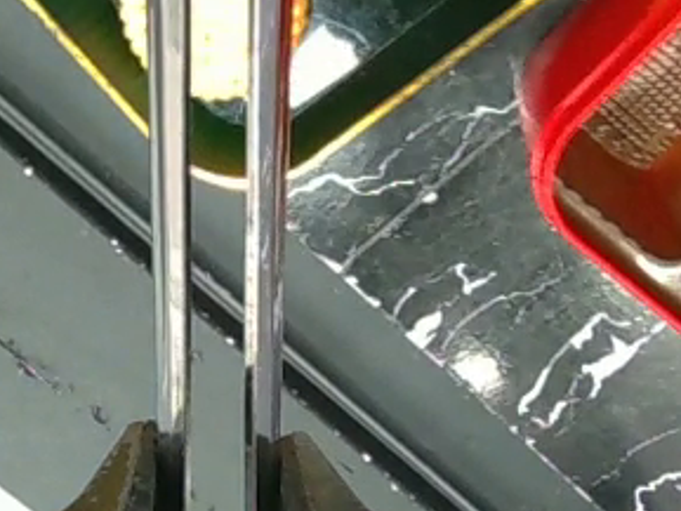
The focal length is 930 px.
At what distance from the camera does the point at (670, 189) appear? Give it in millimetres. Roughly 248 mm
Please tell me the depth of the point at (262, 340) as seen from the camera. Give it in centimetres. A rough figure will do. Roughly 12 cm
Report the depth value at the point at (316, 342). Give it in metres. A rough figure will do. Roughly 0.32 m
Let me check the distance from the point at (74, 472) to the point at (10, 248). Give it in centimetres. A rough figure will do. Roughly 9 cm
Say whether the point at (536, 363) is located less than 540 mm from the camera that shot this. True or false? True
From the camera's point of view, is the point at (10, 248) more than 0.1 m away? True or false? True
